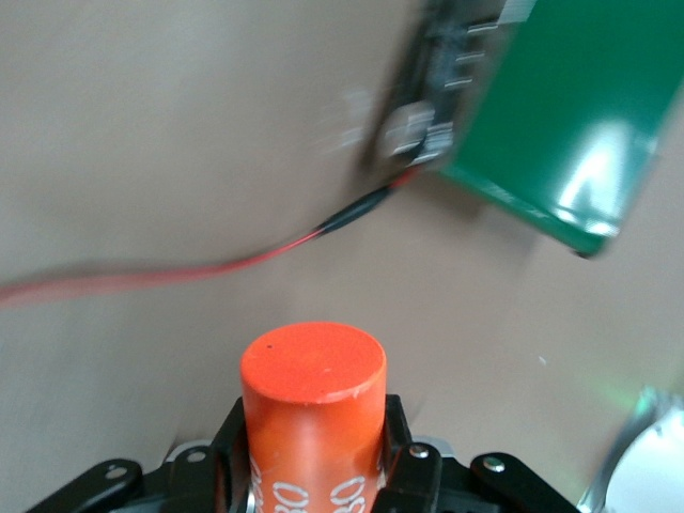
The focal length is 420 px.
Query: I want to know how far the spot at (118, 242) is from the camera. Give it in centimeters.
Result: 22.6 centimeters.
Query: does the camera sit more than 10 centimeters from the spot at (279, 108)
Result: yep
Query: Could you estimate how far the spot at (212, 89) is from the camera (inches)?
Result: I'd estimate 8.8 inches.
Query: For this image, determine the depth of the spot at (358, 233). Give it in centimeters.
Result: The spot at (358, 233) sits about 28.4 centimeters away.
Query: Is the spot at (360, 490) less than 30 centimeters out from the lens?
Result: yep
